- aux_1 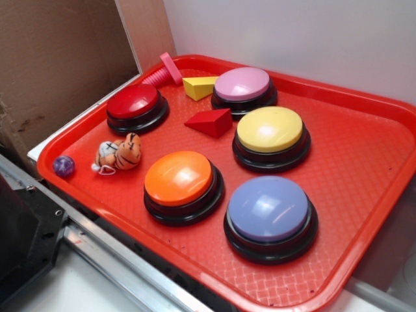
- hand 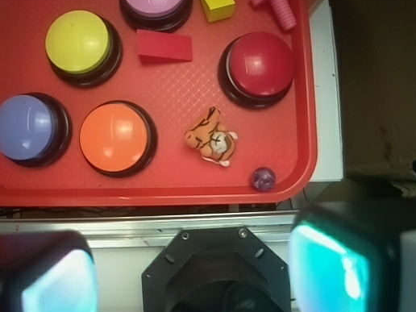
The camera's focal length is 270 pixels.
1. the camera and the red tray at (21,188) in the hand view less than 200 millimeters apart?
no
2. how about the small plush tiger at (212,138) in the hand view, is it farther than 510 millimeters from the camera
no
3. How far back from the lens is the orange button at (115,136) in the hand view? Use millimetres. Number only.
276
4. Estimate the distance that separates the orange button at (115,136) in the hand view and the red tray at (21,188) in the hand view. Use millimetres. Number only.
134
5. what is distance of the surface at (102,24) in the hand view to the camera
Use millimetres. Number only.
281
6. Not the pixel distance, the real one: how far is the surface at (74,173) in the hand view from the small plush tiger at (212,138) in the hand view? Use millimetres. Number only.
165
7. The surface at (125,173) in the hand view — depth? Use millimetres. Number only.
289
